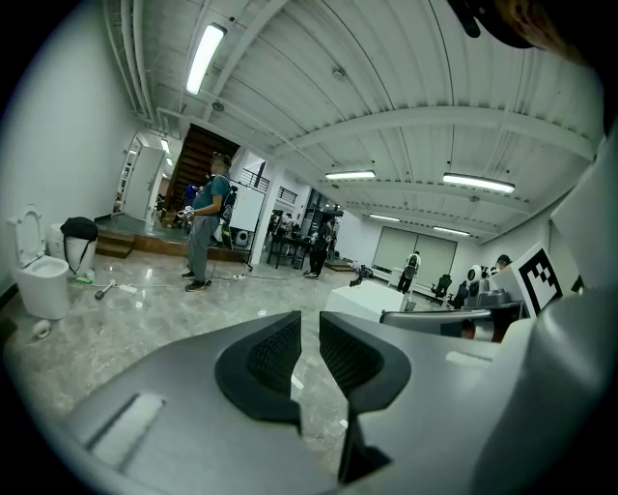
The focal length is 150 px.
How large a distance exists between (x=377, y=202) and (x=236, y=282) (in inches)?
189.39

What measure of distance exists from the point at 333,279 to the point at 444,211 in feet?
12.707

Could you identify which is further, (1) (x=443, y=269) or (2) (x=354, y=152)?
(1) (x=443, y=269)

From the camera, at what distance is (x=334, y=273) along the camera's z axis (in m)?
5.100

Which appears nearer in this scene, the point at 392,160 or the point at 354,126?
the point at 354,126

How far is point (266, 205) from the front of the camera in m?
3.365

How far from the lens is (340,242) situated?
5.960 m

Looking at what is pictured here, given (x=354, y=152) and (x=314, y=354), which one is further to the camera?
(x=354, y=152)

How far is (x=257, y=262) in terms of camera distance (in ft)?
11.583

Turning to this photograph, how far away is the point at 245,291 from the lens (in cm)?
202.5

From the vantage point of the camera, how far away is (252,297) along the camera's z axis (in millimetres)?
1928

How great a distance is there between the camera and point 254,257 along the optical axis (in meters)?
3.432

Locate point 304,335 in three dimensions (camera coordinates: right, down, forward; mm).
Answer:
(-61, 1033, 1449)

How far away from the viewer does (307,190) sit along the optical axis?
5.709 meters

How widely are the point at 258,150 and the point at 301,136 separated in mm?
1103

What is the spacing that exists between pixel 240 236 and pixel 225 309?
8.470 ft

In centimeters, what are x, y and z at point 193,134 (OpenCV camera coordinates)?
(-259.0, -240.2, 225.5)

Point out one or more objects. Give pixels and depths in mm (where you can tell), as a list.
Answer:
- person (207, 232): 1524 mm
- brush (101, 293)
